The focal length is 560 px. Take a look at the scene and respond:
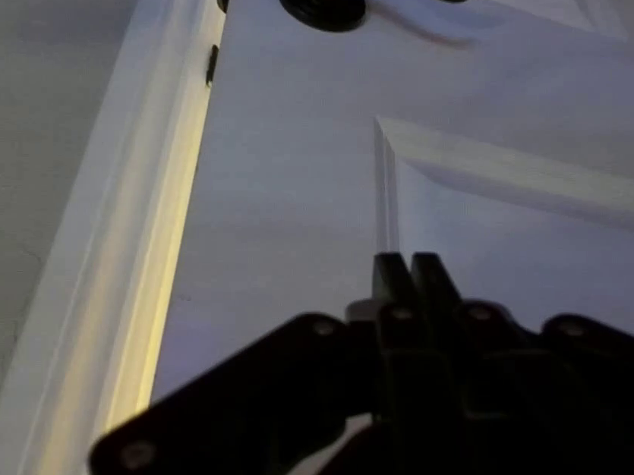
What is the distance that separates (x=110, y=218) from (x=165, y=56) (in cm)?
15.1

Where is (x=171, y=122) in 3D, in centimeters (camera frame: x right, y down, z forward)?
(-10.1, -8.0, 38.7)

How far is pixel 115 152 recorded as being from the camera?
1.178 ft

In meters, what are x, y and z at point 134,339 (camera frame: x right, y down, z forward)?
(-0.099, 0.055, 0.300)

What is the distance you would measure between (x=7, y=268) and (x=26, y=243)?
19 millimetres

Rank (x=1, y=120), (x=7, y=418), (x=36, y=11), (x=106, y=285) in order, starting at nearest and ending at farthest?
(x=7, y=418) → (x=106, y=285) → (x=1, y=120) → (x=36, y=11)

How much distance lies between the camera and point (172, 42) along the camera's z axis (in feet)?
1.404

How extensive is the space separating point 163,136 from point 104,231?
86mm

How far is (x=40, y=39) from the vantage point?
1.401 feet

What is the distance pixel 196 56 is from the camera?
1.413ft

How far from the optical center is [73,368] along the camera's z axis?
0.913 ft

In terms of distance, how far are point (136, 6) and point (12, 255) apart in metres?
0.233

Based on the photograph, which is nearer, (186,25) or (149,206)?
(149,206)

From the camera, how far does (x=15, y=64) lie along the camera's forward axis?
0.408 metres

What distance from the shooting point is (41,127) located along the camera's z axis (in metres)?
0.380

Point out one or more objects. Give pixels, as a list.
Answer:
- door [278,199]

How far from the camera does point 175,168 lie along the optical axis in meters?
0.368

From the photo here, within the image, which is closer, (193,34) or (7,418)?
(7,418)
